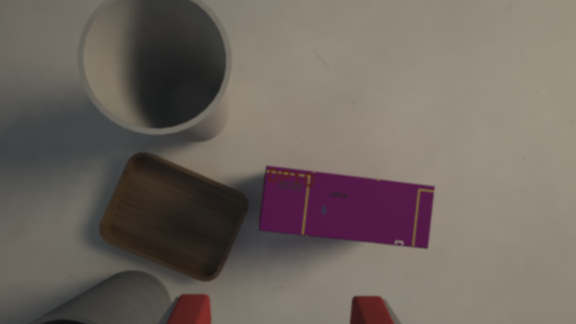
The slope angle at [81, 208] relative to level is 0°.
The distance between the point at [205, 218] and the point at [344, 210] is 0.122 meters.
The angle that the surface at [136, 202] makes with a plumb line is 90°.
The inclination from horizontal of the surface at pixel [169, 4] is 83°.
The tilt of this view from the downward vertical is 7°.
